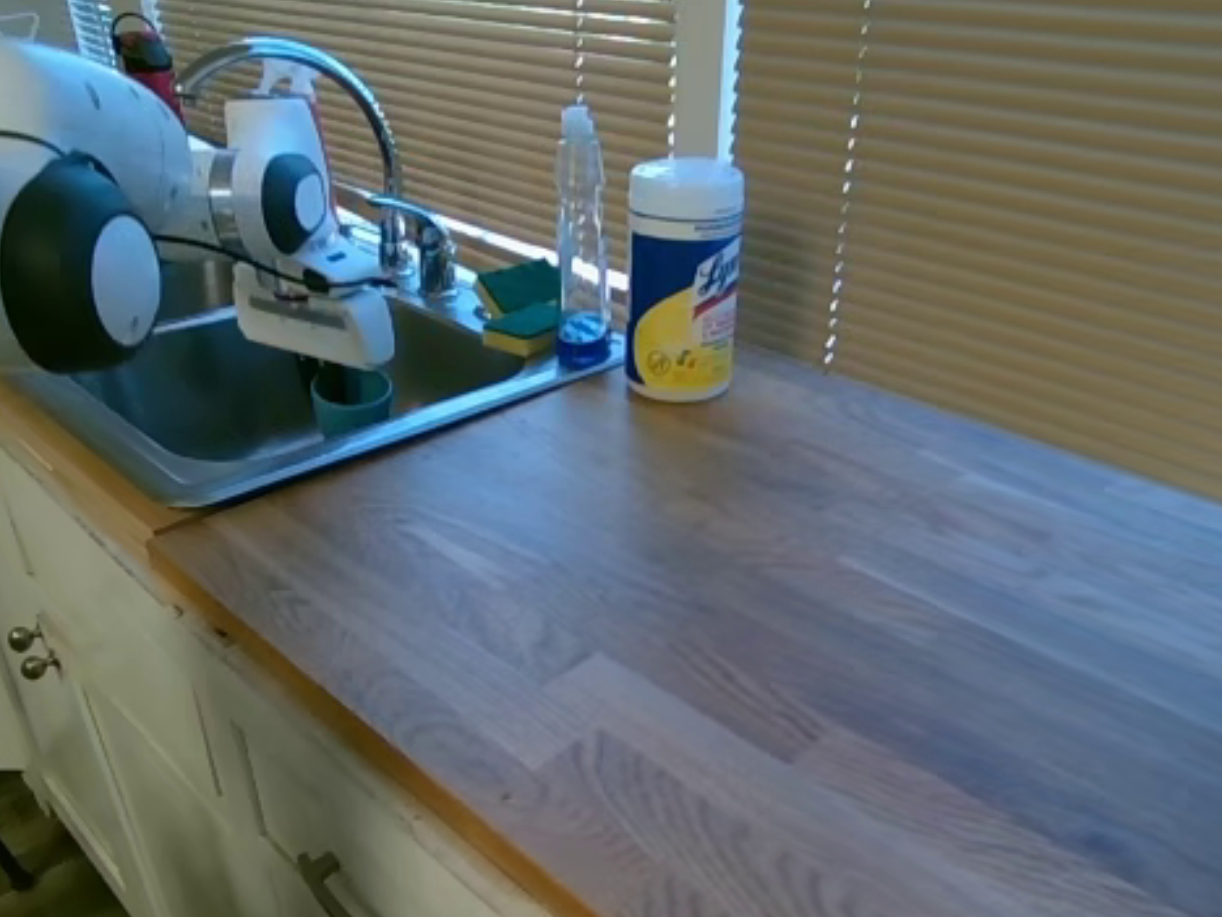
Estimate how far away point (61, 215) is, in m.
0.501
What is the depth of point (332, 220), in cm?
100.1
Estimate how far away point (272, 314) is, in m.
1.068
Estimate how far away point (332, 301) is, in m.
0.991
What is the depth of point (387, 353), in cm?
102.7
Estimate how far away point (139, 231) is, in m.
0.544
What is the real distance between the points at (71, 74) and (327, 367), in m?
0.498
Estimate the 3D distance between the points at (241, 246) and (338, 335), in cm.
14.9
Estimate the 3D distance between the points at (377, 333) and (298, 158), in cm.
17.7
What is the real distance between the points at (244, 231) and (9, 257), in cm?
40.6
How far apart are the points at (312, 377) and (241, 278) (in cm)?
12.2
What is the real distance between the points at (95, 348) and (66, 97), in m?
0.155
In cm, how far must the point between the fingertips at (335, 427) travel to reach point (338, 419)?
1.6
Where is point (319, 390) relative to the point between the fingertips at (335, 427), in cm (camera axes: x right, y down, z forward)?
-0.8, -3.5, -3.5
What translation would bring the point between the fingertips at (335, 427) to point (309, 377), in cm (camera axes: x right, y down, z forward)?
-1.9, -4.9, -3.6
